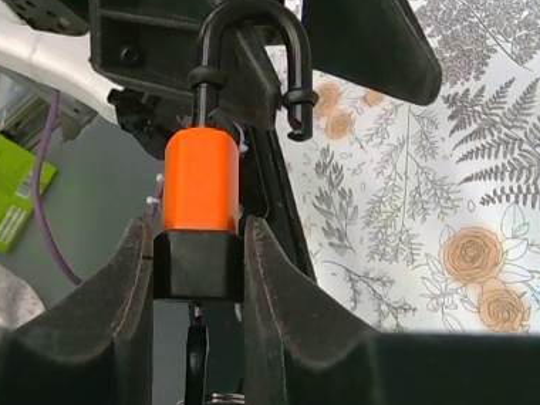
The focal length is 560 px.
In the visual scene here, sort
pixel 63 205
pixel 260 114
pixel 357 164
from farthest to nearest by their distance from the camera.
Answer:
pixel 63 205, pixel 357 164, pixel 260 114

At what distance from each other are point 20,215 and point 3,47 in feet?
1.299

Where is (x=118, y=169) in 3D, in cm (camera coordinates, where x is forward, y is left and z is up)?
(71.2, 19.7, 4.3)

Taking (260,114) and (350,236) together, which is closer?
(260,114)

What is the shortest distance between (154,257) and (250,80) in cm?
6.3

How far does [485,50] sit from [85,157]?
549 millimetres

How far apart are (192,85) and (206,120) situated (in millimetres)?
11

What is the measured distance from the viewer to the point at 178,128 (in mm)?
473

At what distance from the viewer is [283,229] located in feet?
1.631

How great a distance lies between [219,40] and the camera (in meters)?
0.150

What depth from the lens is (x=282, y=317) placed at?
84 mm

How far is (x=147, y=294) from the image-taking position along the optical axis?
0.309 feet

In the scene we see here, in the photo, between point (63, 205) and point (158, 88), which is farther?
point (63, 205)

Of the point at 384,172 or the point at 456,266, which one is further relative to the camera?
the point at 384,172

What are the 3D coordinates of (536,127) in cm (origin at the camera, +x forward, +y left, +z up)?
(39.9, -18.2, 5.3)

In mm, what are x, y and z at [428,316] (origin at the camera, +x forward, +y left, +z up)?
(387, -103, -74)

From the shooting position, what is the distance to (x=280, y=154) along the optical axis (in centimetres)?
55.0

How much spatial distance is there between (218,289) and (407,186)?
34.6 cm

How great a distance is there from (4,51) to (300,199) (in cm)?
28.7

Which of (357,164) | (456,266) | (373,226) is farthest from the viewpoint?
(357,164)

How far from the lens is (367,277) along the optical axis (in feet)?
1.399

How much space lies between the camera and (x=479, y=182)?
406 millimetres

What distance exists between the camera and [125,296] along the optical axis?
9.0 centimetres
